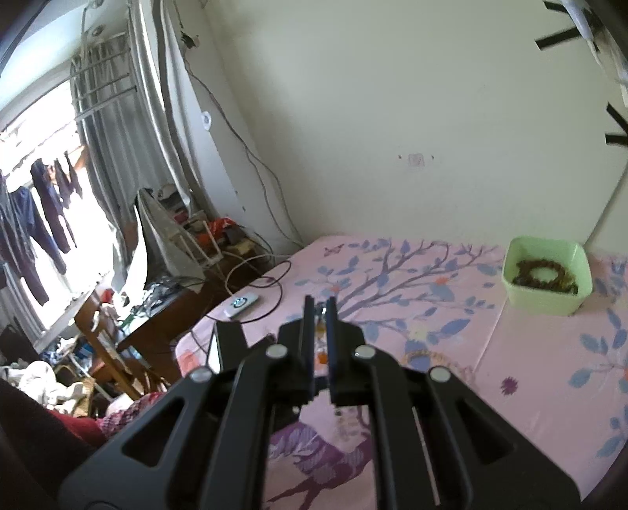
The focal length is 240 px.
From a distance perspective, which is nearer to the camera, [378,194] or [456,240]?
[456,240]

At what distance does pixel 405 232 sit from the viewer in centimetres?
60.1

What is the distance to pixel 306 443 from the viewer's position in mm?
243

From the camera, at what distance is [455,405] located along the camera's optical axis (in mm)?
50

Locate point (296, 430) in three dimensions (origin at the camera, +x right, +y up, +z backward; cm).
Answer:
(-3.0, -25.5, -26.7)

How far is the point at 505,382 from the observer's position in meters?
0.200

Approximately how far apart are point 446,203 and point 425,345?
0.309 m

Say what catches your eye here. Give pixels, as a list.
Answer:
- dark bead bracelet [544,271]

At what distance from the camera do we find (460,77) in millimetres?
292

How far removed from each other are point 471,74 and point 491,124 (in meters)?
0.098

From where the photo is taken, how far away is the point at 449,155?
404 millimetres

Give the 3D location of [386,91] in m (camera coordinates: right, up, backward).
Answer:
(0.142, 0.327, -0.414)

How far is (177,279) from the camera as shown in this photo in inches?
31.36

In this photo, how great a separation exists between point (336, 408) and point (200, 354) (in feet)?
1.193

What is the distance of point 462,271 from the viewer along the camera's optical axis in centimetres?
42.8

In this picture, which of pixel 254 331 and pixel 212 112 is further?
pixel 212 112

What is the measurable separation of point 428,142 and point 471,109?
12.2 cm

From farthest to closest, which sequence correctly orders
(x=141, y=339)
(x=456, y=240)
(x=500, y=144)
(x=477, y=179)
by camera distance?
(x=141, y=339)
(x=456, y=240)
(x=477, y=179)
(x=500, y=144)
